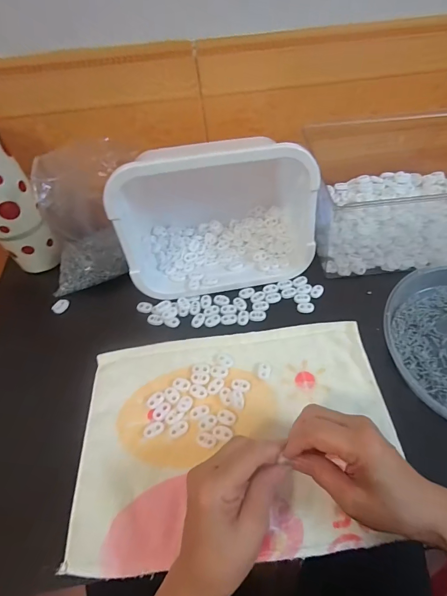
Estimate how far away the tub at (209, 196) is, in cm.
48.1
